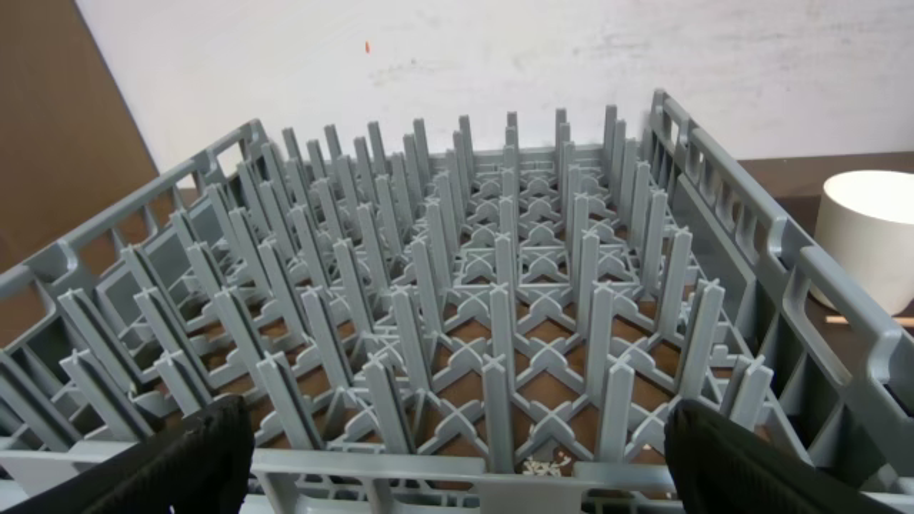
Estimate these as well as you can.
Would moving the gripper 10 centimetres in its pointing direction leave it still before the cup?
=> Yes
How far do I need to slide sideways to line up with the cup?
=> Right by 25.0 centimetres
